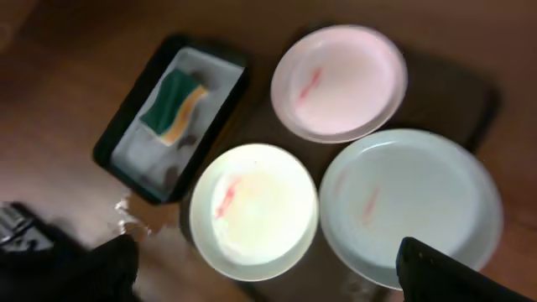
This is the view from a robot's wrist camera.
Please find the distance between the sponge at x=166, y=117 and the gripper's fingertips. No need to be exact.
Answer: Looks like 0.41 m.
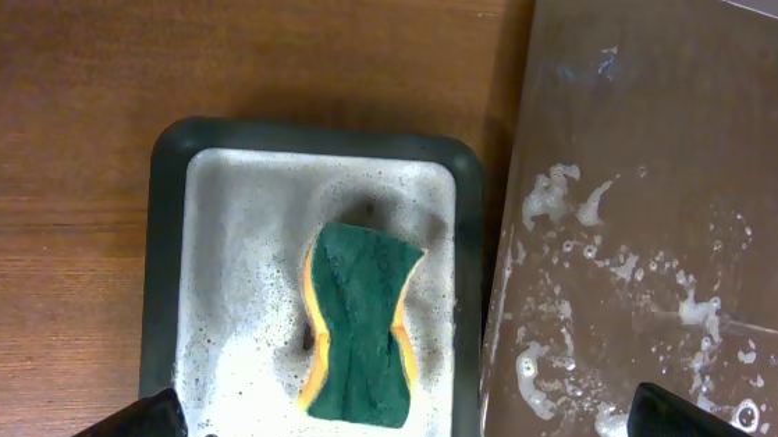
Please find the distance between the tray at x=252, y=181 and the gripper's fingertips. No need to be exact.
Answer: Looks like 0.23 m.
